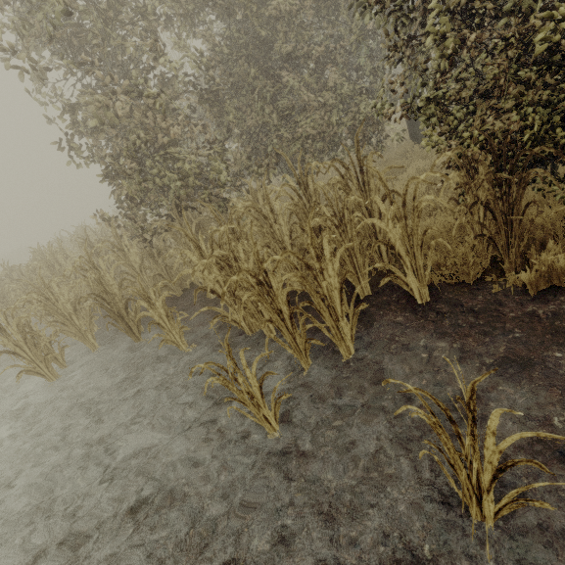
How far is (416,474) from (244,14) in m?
8.45

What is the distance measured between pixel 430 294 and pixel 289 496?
105 inches

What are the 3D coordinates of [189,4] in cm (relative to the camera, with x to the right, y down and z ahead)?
(-190, -573, 646)

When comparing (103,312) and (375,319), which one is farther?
(103,312)

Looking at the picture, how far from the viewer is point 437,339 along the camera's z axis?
3153 mm

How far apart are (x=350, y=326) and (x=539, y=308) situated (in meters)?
1.82

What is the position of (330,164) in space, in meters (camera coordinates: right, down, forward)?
(0.65, -1.58, 4.17)

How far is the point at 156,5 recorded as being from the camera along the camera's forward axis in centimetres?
583

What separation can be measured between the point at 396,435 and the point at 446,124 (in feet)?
10.8

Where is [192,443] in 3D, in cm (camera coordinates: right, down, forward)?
(-94, 168, 335)

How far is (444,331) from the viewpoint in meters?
3.20

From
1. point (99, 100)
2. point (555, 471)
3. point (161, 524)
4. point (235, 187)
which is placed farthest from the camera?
point (235, 187)

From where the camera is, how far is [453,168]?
12.1 feet

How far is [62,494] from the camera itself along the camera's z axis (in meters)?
3.49

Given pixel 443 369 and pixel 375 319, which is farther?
pixel 375 319

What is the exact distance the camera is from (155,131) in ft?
19.2

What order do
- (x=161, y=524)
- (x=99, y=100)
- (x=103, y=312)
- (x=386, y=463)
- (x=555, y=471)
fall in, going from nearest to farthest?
(x=555, y=471), (x=386, y=463), (x=161, y=524), (x=99, y=100), (x=103, y=312)

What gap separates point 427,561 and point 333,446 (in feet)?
3.18

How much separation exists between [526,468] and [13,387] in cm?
842

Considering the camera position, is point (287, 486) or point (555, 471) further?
point (287, 486)

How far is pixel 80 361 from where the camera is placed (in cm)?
633

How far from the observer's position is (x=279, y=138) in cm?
784

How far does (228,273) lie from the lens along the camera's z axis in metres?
3.86
